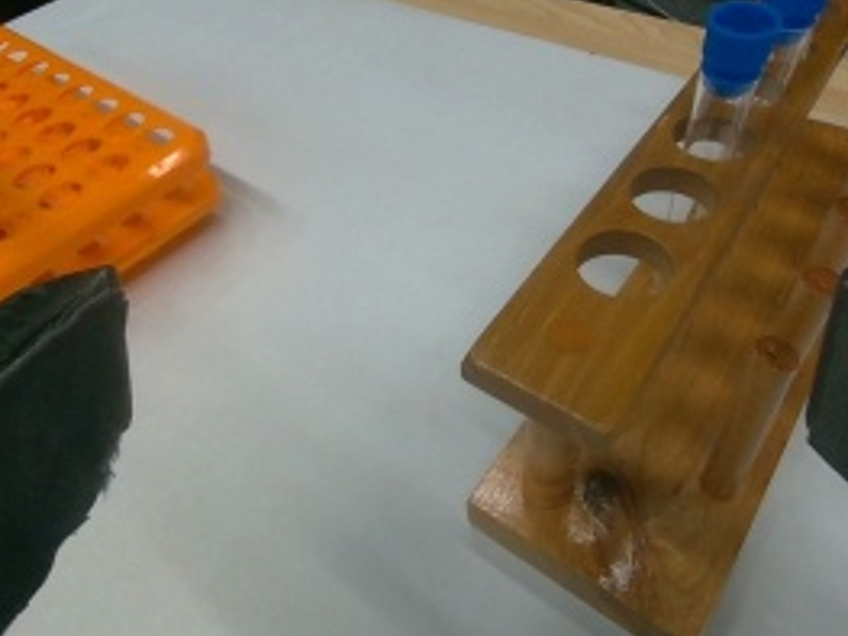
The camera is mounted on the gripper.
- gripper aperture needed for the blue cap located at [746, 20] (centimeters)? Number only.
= 1.4
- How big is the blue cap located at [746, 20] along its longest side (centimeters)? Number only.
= 2.2
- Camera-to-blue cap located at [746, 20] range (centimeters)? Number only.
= 17.1
